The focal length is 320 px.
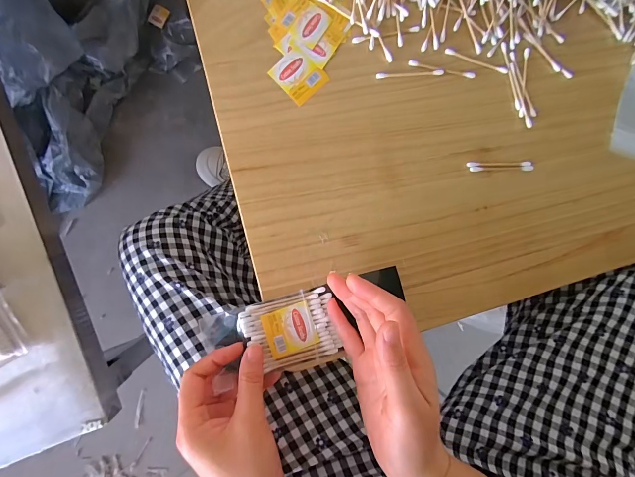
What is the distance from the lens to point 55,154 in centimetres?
66.4

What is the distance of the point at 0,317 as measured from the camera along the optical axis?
292 millimetres

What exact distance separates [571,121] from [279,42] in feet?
1.084

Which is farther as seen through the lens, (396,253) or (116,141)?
(116,141)

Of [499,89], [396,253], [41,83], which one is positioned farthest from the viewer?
[41,83]

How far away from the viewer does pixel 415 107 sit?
31.5 cm

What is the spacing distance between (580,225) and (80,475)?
1044 mm

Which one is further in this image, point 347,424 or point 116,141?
point 116,141

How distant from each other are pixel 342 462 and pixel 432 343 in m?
0.744

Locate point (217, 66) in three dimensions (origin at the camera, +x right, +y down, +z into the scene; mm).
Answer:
(-89, -154, 283)

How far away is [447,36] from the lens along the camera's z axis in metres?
0.324

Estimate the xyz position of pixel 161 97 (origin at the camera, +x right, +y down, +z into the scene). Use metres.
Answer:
(-0.379, -0.342, 0.768)

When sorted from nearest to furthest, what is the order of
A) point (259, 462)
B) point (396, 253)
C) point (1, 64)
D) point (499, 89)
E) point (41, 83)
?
point (259, 462) < point (396, 253) < point (499, 89) < point (1, 64) < point (41, 83)

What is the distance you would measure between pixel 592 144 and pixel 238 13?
1.319 ft

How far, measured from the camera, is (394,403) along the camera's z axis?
20.3 centimetres

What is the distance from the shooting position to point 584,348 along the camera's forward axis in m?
0.340

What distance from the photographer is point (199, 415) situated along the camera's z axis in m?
0.233

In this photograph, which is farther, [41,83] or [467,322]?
[467,322]

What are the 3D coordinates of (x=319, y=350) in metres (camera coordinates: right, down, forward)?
(0.002, 0.100, 0.281)

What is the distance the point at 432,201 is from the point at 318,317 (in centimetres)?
15.8

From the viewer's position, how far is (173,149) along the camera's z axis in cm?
76.7

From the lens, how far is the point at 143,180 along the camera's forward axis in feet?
2.491

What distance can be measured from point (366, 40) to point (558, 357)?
38.5 centimetres
